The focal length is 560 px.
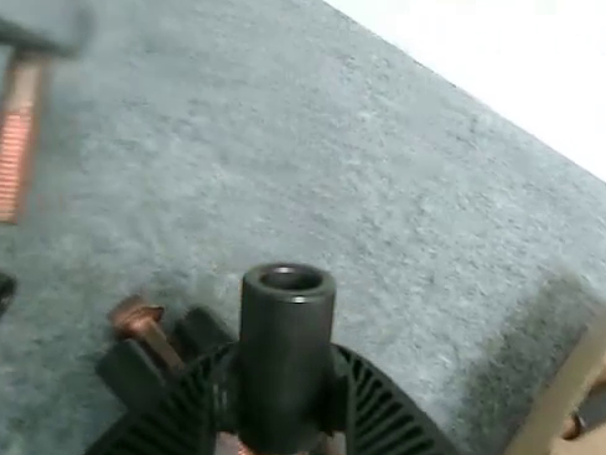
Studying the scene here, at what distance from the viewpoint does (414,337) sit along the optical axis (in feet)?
0.821

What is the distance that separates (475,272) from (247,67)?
191mm

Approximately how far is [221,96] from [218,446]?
0.210 metres

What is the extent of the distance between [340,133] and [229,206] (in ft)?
0.348

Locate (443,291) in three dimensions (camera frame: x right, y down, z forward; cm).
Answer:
(7.0, 3.2, 27.8)

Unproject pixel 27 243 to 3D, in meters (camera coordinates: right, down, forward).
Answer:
(-0.108, 0.006, 0.222)

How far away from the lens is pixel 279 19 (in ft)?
1.386

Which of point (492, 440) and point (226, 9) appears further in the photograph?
point (226, 9)

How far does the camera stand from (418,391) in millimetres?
231

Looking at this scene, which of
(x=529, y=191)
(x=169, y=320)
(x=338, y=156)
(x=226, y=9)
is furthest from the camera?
(x=226, y=9)

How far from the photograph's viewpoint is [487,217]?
1.098ft

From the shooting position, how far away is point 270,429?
0.379 feet

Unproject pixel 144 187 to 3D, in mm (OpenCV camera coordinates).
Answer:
(-74, -18, 262)

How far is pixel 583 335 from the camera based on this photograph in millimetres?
288

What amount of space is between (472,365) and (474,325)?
0.024m

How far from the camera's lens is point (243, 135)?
0.313 m

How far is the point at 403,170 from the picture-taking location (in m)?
0.340

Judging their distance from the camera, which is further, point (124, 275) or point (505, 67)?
point (505, 67)

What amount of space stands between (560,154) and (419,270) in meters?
0.208

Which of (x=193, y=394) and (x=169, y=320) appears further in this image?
(x=169, y=320)

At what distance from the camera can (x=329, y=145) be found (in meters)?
0.333

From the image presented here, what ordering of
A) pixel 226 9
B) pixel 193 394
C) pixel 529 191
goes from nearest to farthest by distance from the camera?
pixel 193 394 < pixel 529 191 < pixel 226 9

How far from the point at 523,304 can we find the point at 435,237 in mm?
57
